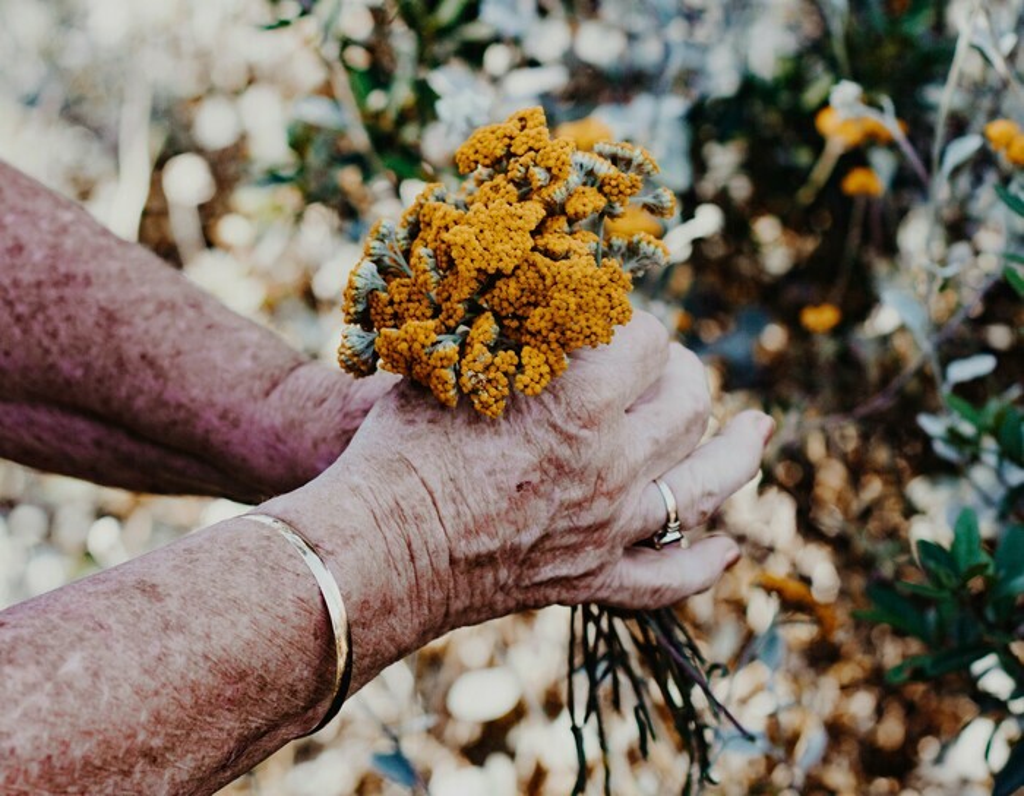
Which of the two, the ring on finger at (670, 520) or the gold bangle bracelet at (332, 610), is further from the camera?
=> The ring on finger
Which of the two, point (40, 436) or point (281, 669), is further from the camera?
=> Point (40, 436)
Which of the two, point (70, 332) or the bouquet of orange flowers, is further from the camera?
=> Point (70, 332)
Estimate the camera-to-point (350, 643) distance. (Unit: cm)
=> 40.7 cm
